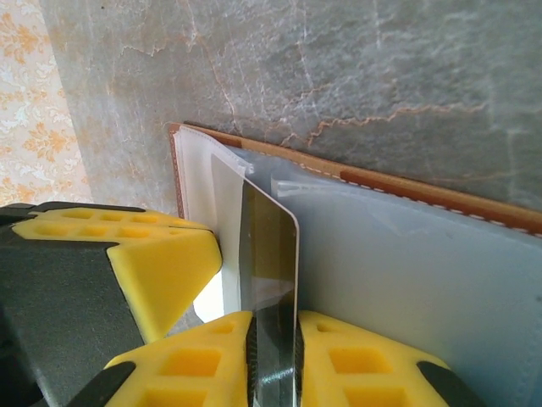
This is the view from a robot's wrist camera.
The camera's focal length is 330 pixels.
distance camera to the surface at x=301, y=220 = 8.4 cm
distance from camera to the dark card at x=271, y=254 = 9.3 cm
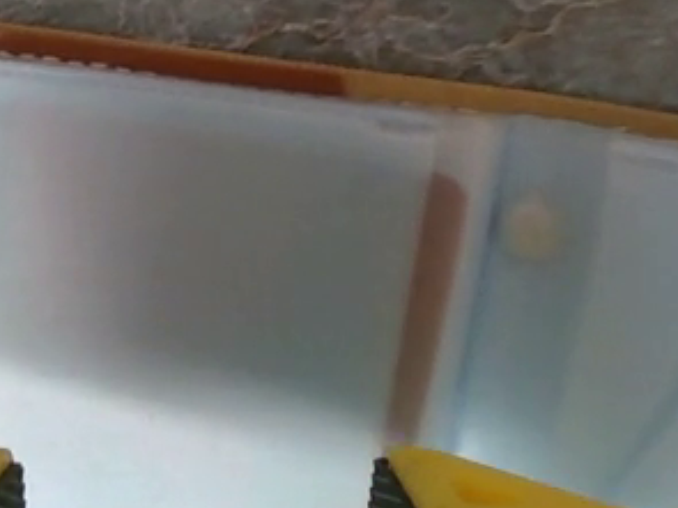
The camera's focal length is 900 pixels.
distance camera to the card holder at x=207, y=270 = 11.1 cm
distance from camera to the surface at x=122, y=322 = 11.4 cm
